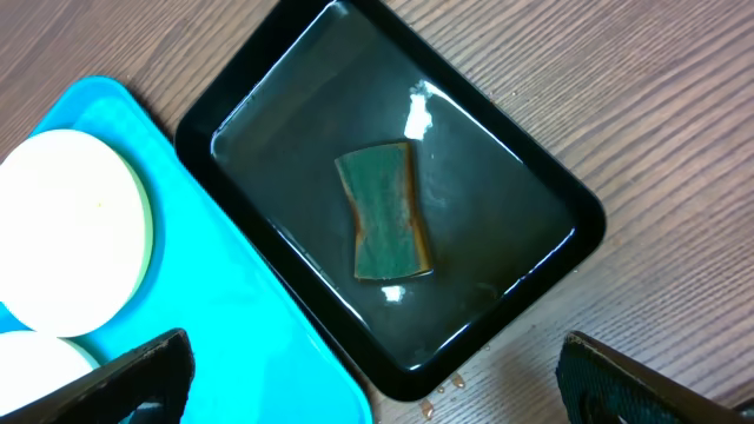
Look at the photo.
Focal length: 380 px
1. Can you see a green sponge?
Yes
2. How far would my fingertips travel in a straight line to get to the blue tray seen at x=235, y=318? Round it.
27 cm
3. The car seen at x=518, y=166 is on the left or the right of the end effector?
I can't spot any car.
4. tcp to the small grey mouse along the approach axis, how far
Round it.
There isn't a small grey mouse in this view.
